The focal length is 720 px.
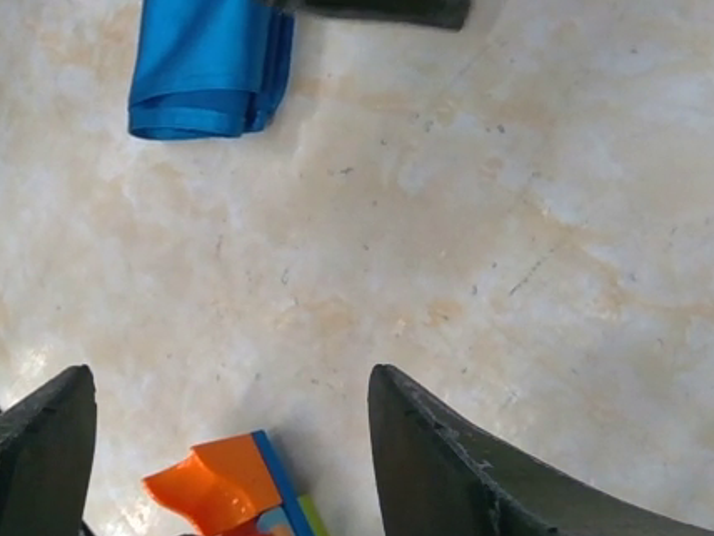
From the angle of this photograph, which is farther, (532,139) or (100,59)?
(100,59)

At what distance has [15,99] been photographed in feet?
1.320

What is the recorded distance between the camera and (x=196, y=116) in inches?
11.78

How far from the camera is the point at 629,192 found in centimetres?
26.0

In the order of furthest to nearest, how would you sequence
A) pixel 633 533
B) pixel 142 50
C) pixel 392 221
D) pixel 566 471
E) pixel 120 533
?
pixel 120 533, pixel 142 50, pixel 392 221, pixel 566 471, pixel 633 533

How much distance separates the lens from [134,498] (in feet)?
1.149

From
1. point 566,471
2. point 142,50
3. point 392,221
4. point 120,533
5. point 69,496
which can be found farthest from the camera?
point 120,533

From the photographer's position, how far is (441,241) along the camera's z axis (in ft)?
0.943

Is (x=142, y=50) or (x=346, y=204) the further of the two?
(x=142, y=50)

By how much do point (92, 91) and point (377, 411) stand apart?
0.984 ft

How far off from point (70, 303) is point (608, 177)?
10.64 inches

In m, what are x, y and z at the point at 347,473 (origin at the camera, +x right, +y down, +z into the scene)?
(-0.005, 0.085, 0.300)

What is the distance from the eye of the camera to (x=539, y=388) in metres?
0.269

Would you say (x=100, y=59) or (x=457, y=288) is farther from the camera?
(x=100, y=59)

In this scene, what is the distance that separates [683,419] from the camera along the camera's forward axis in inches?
9.84

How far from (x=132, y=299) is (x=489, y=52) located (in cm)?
20.4

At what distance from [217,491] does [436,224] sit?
0.134 metres

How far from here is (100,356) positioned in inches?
14.32

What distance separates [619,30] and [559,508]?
0.221m

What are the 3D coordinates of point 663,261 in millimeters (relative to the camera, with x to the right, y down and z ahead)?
(99, -2, 254)

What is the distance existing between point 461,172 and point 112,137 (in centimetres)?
18.9

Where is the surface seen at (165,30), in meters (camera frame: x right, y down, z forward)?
(-0.087, -0.108, 0.320)

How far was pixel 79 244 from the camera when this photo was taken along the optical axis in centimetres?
37.4
